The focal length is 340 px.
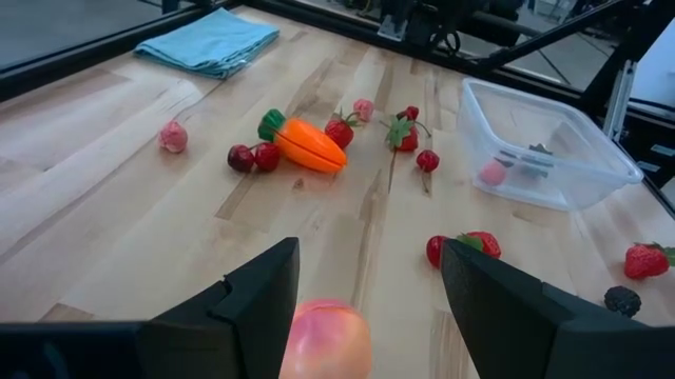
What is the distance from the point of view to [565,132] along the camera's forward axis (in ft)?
1.667

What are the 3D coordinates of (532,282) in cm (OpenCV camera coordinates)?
(4.2, 2.0, 7.4)

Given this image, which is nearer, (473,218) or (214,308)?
(214,308)

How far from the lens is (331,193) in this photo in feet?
1.105

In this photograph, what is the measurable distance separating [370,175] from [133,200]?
0.738 feet

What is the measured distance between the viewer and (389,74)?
0.611 meters

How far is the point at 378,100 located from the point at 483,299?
46.8cm

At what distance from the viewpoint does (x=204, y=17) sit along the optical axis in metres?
0.584

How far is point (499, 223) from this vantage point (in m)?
0.359

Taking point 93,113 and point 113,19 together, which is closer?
point 93,113

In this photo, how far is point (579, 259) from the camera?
345 mm

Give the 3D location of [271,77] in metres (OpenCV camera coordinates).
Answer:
(-0.100, -0.169, 0.496)

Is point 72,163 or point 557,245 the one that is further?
point 557,245

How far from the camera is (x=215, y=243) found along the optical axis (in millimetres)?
264

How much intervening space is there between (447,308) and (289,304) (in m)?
0.208

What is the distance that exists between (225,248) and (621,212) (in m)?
0.481

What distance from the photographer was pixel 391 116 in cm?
48.8
